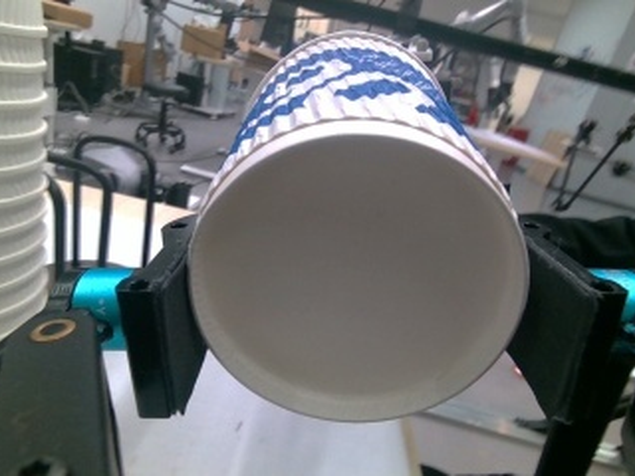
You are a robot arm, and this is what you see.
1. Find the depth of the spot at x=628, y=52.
Looks like 140.7 inches.
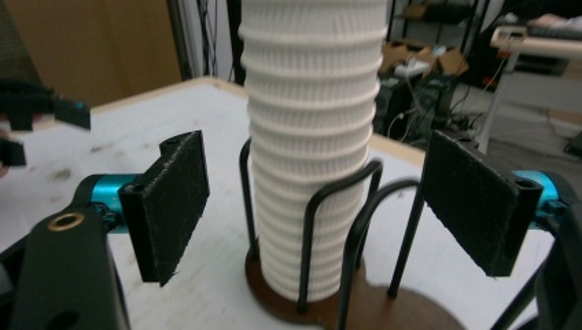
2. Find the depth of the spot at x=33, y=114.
Looks like 12.0 inches.
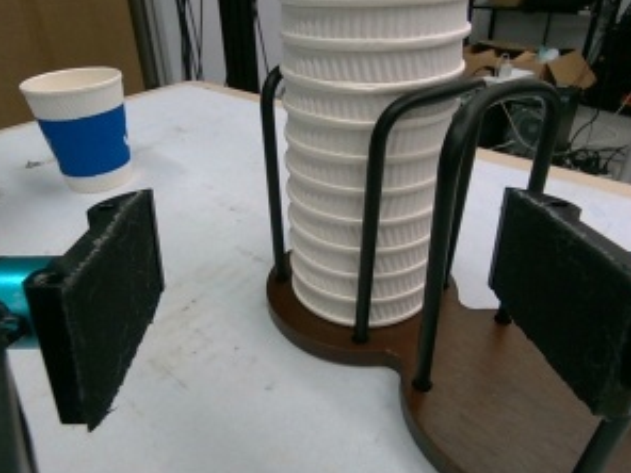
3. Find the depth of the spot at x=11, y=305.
Looks like 3.0 inches.
